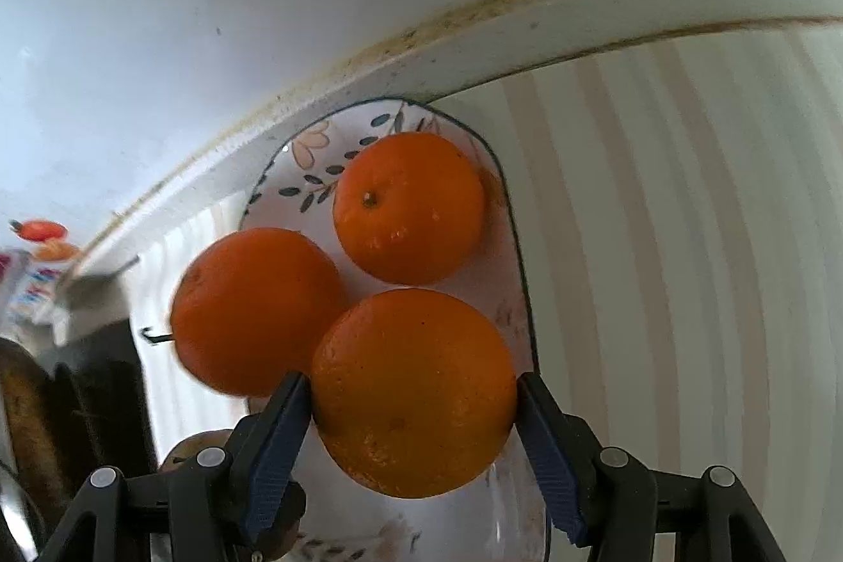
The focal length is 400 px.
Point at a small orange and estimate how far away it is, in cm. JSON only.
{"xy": [415, 383], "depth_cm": 10.1}
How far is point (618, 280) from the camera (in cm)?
15.3
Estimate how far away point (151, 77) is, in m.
0.141
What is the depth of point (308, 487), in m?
0.199
